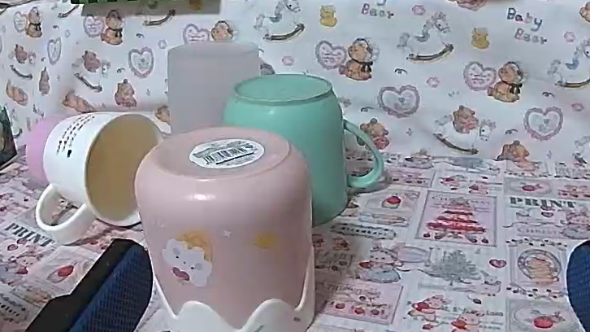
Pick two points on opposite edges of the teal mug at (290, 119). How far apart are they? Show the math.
Real span ≈ 10.6 cm
Edge pixels: (253, 77), (351, 186)
Apparent span = √((351 - 253)² + (186 - 77)²) = 147 px
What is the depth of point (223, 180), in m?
0.198
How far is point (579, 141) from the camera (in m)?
0.427
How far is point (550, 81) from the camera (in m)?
0.411
